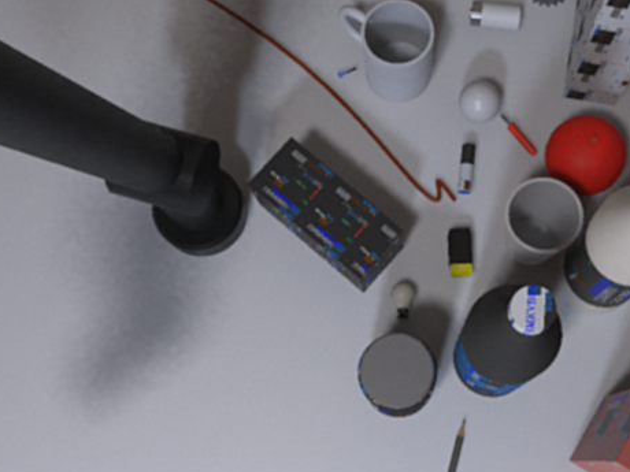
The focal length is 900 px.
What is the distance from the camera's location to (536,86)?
3.034ft

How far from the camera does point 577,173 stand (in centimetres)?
83.5

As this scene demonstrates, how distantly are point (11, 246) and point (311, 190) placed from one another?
0.316m

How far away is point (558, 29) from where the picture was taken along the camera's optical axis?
3.076 feet

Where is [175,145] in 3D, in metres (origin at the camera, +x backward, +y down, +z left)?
(-0.736, -0.071, 0.109)

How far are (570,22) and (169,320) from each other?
514 mm

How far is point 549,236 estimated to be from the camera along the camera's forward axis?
0.882 meters

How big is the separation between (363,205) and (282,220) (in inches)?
3.72

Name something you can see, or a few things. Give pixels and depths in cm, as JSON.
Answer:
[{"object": "cup", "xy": [541, 220], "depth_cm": 88.2}, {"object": "bulb", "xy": [403, 298], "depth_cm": 86.4}]

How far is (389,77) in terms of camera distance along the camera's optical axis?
876 millimetres

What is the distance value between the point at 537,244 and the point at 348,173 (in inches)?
8.02

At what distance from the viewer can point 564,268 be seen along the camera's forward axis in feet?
2.726

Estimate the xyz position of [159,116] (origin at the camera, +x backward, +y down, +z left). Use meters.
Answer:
(-0.957, -0.121, 0.157)

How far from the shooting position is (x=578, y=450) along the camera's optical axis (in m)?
0.809

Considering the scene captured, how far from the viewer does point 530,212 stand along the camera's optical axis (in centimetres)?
87.1
